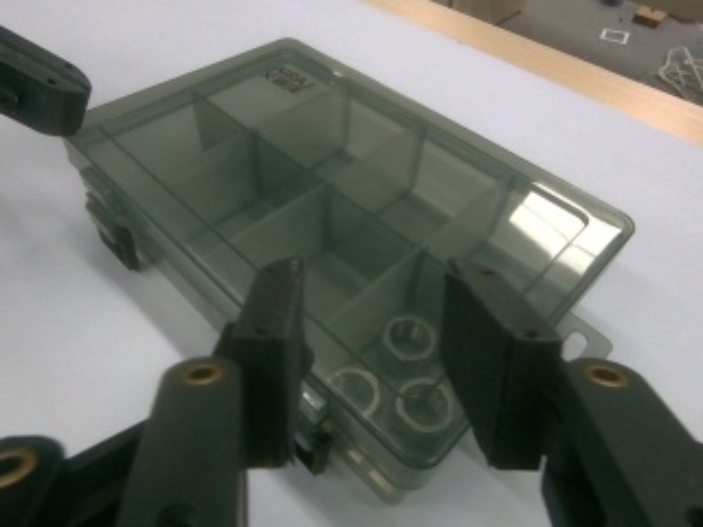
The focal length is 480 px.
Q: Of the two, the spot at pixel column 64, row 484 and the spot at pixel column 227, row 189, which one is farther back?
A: the spot at pixel column 227, row 189
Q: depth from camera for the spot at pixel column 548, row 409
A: 7.4 centimetres
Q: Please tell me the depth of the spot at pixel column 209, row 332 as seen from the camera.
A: 19.0 centimetres
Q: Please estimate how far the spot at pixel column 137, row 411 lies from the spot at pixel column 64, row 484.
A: 12.2 centimetres
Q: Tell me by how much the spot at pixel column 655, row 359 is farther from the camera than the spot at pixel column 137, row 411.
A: 3.1 centimetres
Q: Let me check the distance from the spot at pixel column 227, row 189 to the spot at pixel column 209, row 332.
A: 6.8 centimetres
